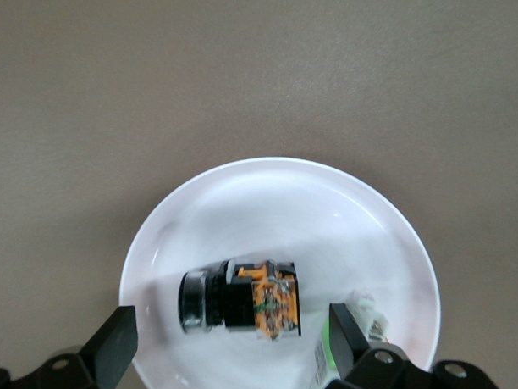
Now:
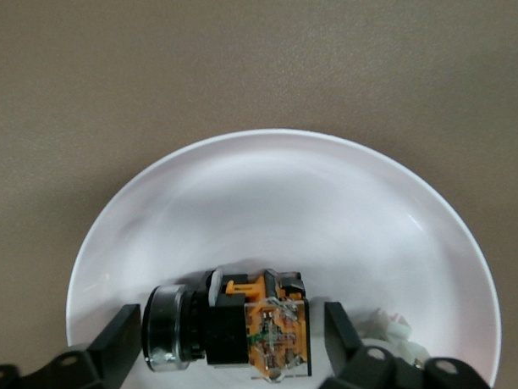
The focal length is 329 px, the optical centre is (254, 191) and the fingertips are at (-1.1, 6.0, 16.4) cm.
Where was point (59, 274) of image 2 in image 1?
[111, 264]
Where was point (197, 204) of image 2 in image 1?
[216, 211]
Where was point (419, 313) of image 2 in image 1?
[382, 292]
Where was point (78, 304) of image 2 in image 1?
[128, 284]
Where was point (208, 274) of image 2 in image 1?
[225, 262]
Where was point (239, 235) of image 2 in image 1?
[248, 233]
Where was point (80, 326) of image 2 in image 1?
[130, 301]
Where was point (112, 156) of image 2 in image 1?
[152, 175]
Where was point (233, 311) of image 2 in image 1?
[244, 287]
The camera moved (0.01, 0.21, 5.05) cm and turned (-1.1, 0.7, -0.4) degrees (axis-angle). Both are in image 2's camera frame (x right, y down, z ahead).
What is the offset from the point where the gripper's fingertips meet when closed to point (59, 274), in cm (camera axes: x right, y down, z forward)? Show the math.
Same point in image 1: (111, 264)
Lens distortion: small
With the camera's turn undone = (111, 264) rotated by (1.1, -0.7, 0.4) degrees = (106, 257)
Disparity in x = 106 - 59 = 47 px
Pixels from centre = 106 - 254 = -148 px
Depth = (focal length · move right - pixels from centre · move ahead) / disparity = (329 · 0.01 - (-148) · 5.05) / 47 = (3.29 - (-747.4)) / 47 = 750.69 / 47 = 16.0 cm
Right of the camera = (x - centre x) · depth / focal length = (59 - 254) · 16.0 / 329 = -9.5 cm
Down from the camera = (y - centre y) · depth / focal length = (274 - 191) · 16.0 / 329 = 4.0 cm
Offset = (right, down, depth) - fingertips = (-9.5, 4.0, 16.0) - (-1.1, 6.0, 16.4) = (-8.4, -2.0, -0.4) cm
Would closing now pinch that exact spot? no
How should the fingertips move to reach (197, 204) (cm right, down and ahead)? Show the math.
Same point in image 1: (216, 211)
Lens distortion: small
With the camera's turn undone = (216, 211) rotated by (1.1, -0.7, 0.4) degrees = (212, 204)
Disparity in x = 212 - 197 = 15 px
Pixels from centre = 212 - 254 = -42 px
Depth = (focal length · move right - pixels from centre · move ahead) / disparity = (329 · 0.01 - (-42) · 5.05) / 15 = (3.29 - (-212.1)) / 15 = 215.39 / 15 = 14.4 cm
Right of the camera = (x - centre x) · depth / focal length = (197 - 254) · 14.4 / 329 = -2.5 cm
Down from the camera = (y - centre y) · depth / focal length = (204 - 191) · 14.4 / 329 = 0.6 cm
Offset = (right, down, depth) - fingertips = (-2.5, 0.6, 14.4) - (-1.1, 6.0, 16.4) = (-1.4, -5.4, -2.0) cm
Would closing now pinch that exact spot? no
